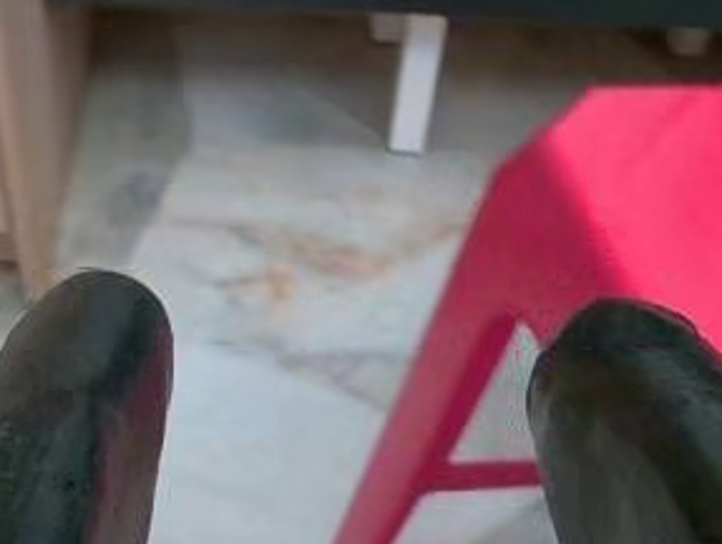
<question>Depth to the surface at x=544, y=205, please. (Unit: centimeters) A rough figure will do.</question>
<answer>41cm.</answer>
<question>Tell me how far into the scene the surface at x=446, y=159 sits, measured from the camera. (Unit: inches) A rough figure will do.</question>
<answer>46in.</answer>
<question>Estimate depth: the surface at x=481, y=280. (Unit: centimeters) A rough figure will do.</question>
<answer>47cm.</answer>
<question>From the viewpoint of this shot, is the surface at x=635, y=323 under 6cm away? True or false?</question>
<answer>False.</answer>
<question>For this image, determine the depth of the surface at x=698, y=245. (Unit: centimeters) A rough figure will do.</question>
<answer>37cm.</answer>
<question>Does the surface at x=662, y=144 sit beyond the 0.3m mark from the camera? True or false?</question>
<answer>True.</answer>
